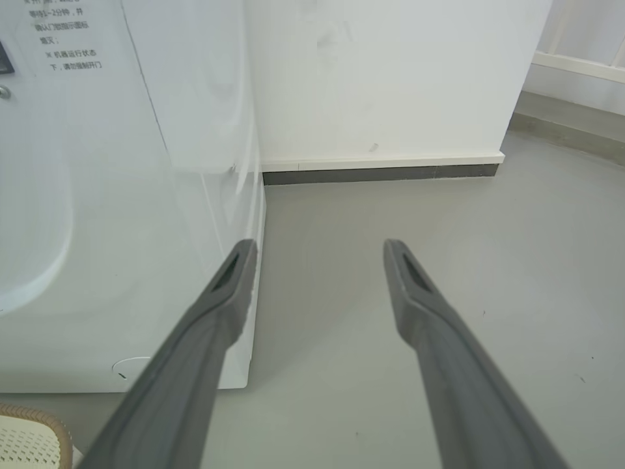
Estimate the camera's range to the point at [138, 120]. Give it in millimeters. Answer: 207 mm
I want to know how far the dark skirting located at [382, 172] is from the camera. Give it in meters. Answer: 0.921 m
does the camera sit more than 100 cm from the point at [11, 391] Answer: nope
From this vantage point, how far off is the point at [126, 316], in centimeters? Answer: 34.9 cm
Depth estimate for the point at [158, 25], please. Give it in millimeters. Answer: 214 mm
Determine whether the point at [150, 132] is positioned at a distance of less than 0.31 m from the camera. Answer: yep
